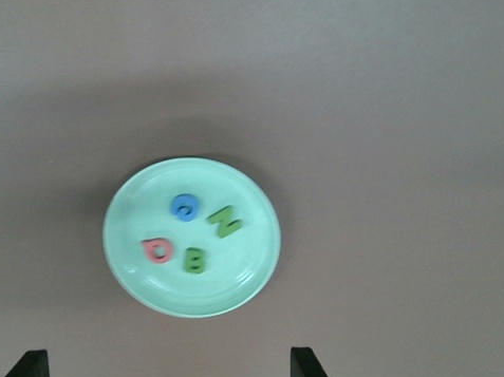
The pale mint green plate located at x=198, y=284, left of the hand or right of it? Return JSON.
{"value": "right"}

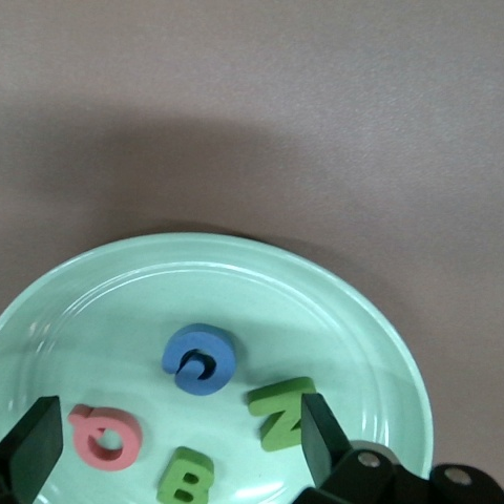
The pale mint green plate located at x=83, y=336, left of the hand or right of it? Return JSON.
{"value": "left"}

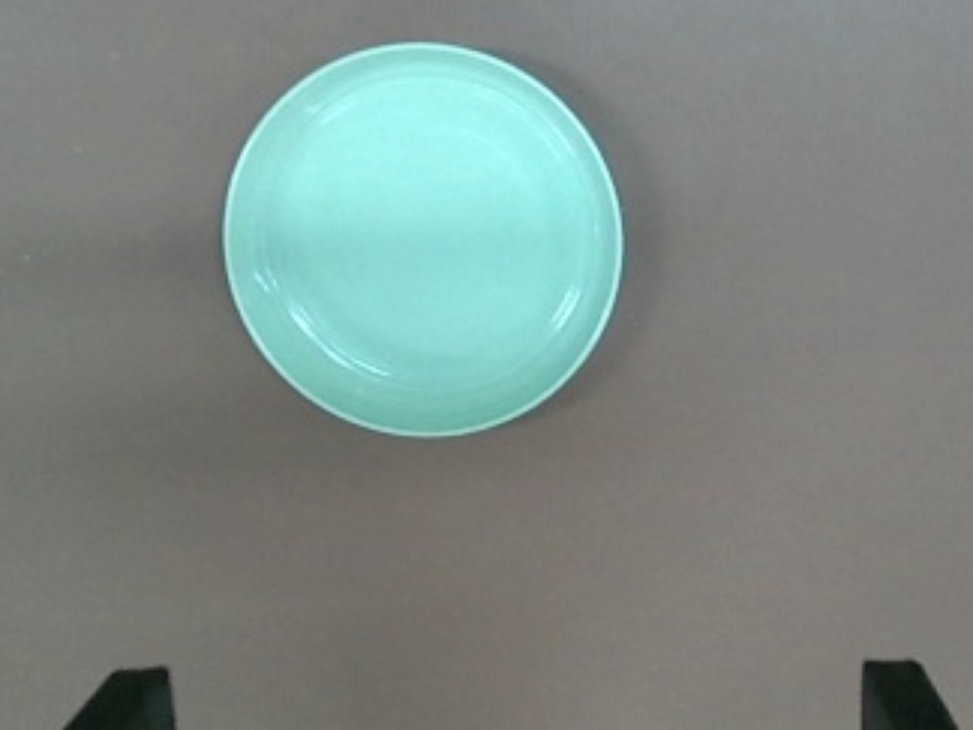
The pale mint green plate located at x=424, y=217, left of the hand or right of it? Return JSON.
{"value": "left"}

